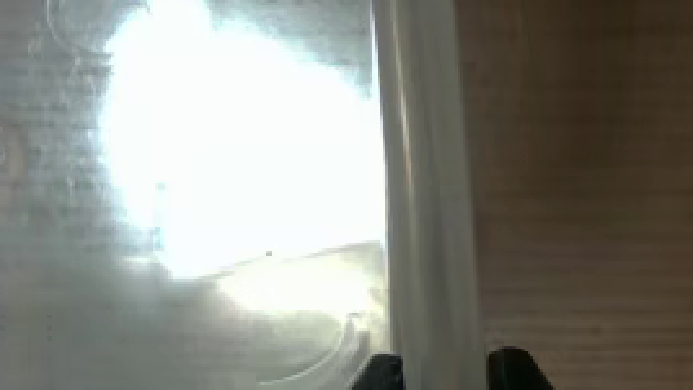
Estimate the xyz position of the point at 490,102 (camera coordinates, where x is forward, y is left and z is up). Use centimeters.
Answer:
(16.6, -2.9, 1.9)

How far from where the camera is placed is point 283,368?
0.208 meters

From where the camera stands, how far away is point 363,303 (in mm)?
195

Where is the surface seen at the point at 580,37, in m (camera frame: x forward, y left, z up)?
(0.157, -0.045, 0.030)

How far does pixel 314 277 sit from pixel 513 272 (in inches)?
1.75

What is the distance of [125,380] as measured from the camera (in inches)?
8.49

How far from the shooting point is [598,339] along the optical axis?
0.198 meters

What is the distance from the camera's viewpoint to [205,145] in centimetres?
17.6

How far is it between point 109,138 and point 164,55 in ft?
0.076

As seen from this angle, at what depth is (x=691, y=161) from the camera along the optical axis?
0.556 feet

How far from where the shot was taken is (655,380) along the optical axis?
20.4 centimetres

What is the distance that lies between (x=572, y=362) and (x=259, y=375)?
7.5 centimetres

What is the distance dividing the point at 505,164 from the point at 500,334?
0.154 feet

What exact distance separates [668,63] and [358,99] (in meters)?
0.062

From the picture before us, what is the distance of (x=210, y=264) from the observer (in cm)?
19.3

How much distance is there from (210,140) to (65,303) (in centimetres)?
5.8

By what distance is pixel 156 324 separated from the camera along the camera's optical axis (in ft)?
0.670

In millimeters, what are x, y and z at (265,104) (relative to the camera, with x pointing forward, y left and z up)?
(169, 16, 18)
